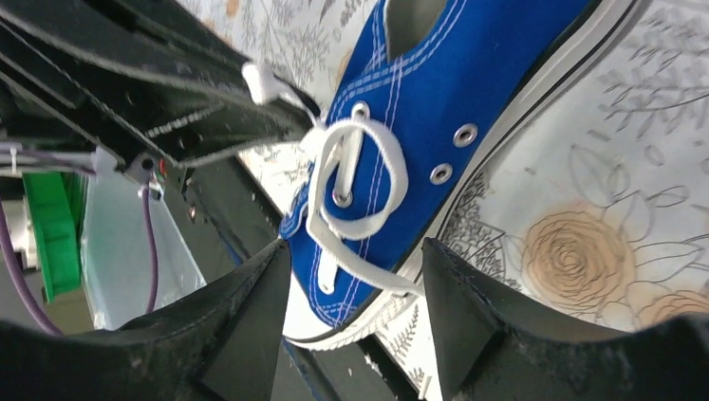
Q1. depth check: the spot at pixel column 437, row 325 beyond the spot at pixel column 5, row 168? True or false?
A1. False.

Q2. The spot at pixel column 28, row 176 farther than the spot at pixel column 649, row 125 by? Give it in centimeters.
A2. Roughly 69.9 centimeters.

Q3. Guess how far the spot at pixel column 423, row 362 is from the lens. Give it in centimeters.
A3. Roughly 21.3 centimeters.

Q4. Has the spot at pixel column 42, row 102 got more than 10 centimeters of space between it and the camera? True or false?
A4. True.

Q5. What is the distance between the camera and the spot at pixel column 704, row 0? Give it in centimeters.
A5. Roughly 12.5 centimeters.

